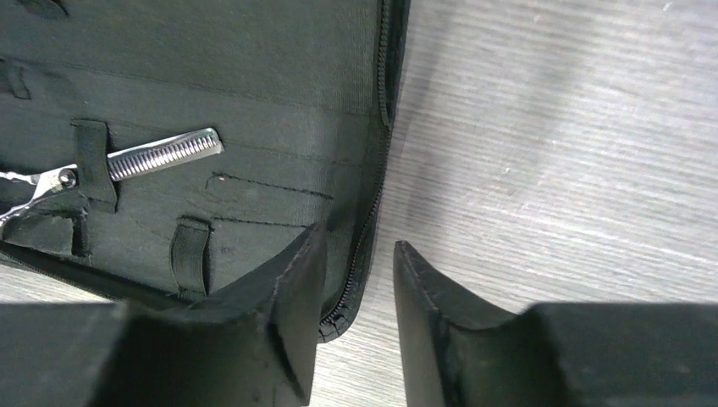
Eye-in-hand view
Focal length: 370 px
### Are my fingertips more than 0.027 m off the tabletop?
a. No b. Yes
a

